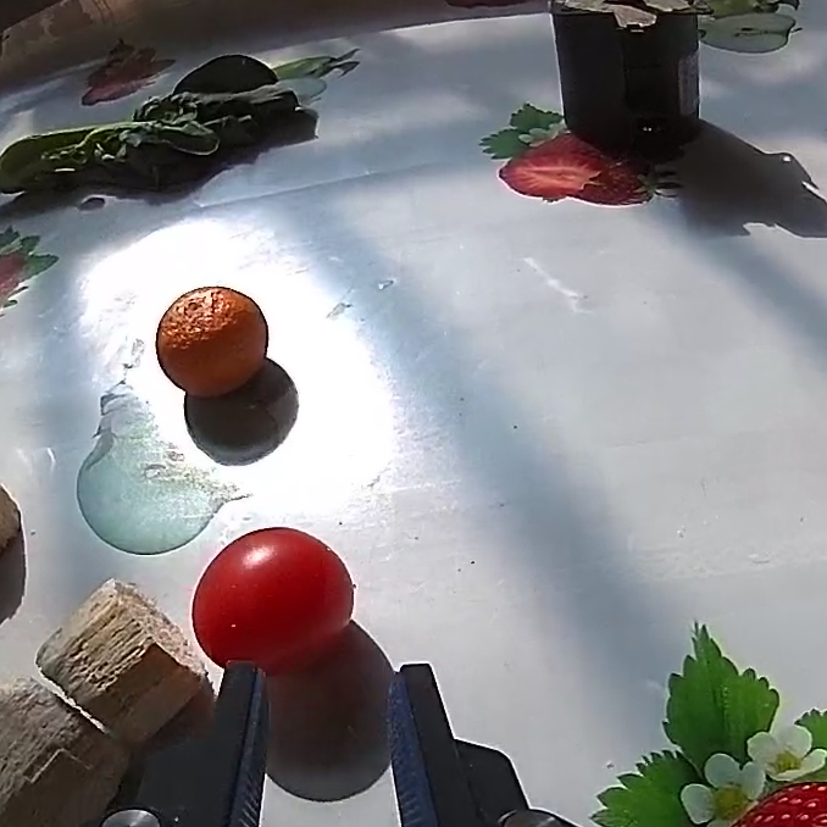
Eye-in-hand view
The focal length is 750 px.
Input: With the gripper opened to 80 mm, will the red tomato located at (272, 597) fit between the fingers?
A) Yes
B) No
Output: A
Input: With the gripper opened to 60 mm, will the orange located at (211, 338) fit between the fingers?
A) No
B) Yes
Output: B
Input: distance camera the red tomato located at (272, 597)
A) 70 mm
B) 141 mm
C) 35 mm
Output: B
